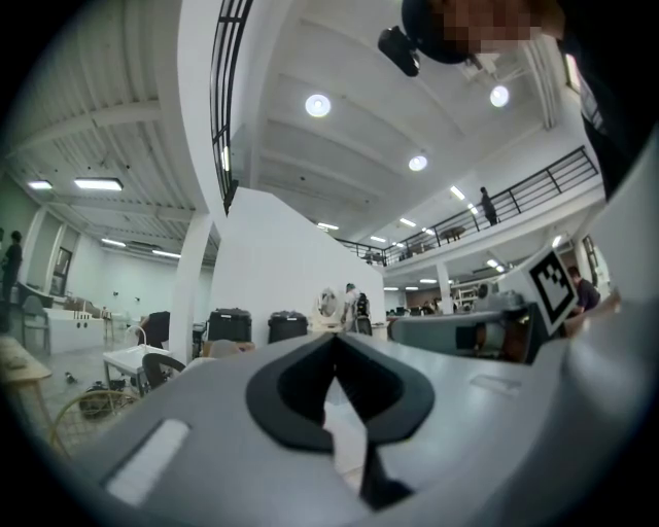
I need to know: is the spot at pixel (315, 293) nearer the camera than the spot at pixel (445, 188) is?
Yes
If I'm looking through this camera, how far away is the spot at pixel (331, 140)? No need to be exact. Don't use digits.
Four hundred forty-two centimetres
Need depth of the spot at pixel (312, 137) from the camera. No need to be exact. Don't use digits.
Four hundred thirty centimetres
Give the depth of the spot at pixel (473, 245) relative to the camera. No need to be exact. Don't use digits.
Three hundred forty-eight centimetres
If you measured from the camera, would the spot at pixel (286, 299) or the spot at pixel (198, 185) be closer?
The spot at pixel (198, 185)
